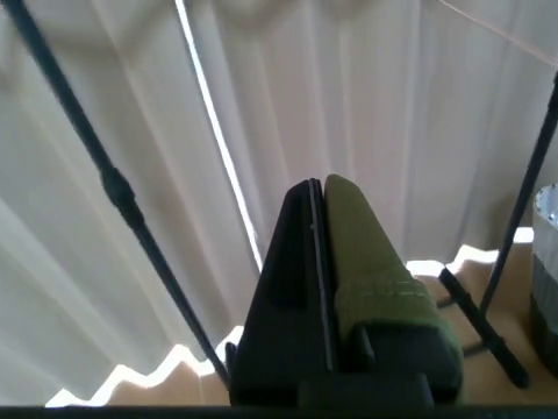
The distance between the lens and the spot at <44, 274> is 82.1cm.
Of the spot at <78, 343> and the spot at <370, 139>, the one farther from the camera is the spot at <78, 343>.
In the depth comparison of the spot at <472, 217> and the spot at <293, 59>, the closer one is the spot at <293, 59>.
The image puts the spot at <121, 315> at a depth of 97.3cm.
